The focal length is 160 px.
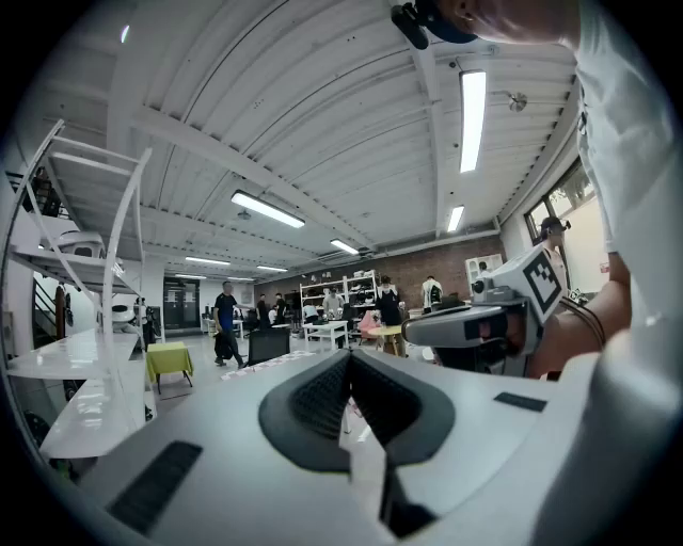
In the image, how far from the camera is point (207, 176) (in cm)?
154.3

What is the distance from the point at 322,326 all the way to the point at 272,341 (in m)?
1.44

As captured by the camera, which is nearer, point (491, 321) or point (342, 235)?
point (491, 321)

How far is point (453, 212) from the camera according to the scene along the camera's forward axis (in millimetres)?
2491

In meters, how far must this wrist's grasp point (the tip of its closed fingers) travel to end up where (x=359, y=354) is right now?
0.01

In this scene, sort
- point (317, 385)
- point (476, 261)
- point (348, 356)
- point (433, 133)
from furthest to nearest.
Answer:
point (476, 261)
point (433, 133)
point (348, 356)
point (317, 385)

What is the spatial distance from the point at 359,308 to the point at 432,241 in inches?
118.04

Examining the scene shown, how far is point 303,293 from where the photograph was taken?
5.51 meters

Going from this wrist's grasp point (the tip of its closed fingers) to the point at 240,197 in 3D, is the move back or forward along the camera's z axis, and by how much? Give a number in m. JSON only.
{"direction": "forward", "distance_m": 1.545}

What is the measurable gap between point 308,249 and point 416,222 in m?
3.18

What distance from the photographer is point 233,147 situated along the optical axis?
1.28 m

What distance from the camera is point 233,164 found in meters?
1.33

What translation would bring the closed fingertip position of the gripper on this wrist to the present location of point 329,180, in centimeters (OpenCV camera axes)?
(-22.1, -137.0, 201.1)

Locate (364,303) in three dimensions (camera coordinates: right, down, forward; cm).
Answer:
(61.8, 94.2, 482.6)

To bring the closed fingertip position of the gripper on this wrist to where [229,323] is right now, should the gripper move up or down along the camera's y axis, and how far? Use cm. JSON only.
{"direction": "down", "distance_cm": 95.5}

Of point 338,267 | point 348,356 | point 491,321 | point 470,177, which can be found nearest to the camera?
point 348,356

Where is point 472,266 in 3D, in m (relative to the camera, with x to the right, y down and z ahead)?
(3.445, -0.174, 3.678)

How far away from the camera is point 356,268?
527.9 centimetres

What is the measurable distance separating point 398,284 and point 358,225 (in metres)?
2.23

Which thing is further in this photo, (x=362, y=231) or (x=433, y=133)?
(x=362, y=231)

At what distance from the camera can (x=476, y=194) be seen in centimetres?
245.0

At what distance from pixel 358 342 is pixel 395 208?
3410 mm

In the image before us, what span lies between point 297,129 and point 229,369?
4088 mm

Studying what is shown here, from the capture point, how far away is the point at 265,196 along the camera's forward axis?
224.1cm

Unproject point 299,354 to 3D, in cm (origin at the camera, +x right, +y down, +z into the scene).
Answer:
(-43.1, 79.4, 142.9)

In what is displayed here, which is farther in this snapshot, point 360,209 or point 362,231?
point 362,231

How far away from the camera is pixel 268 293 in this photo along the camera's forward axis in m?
6.13
